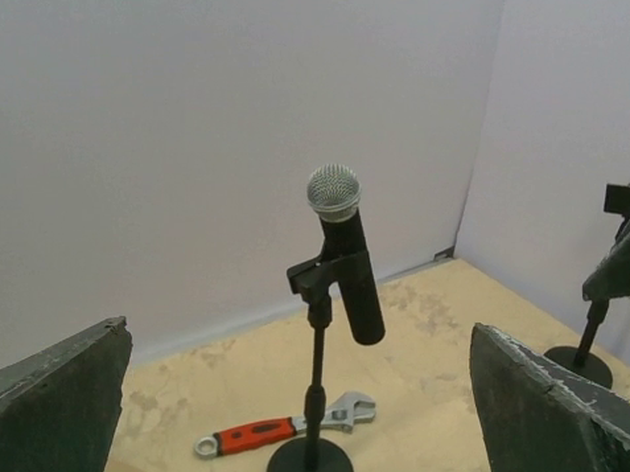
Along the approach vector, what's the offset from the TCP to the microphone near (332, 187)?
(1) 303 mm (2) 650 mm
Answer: 1
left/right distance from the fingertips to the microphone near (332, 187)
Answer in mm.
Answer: right by 10 mm
